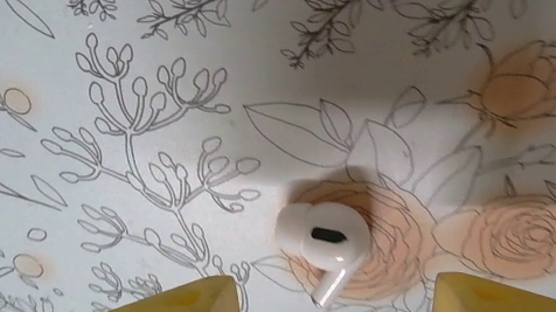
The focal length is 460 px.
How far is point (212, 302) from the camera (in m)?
0.078
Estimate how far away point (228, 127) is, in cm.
10.6
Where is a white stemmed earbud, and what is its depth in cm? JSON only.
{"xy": [325, 244], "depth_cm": 10.4}
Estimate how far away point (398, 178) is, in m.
0.107
